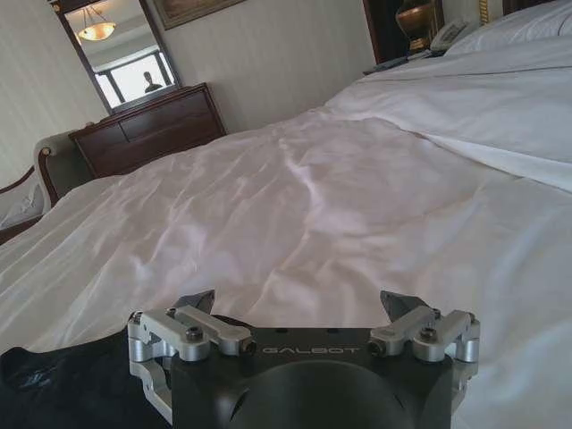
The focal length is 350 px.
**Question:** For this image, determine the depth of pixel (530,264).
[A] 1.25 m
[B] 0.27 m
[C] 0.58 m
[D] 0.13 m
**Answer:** [B]

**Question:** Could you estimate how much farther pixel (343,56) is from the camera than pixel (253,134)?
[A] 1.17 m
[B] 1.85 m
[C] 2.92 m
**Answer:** [B]

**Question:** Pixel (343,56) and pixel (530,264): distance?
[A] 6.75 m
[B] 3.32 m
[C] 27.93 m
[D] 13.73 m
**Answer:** [B]

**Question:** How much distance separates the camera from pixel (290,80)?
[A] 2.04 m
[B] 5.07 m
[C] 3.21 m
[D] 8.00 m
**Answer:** [C]

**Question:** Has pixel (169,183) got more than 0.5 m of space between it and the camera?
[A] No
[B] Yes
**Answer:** [B]

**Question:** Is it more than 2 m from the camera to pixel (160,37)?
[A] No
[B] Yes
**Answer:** [B]

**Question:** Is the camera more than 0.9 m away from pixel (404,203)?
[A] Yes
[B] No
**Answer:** [B]

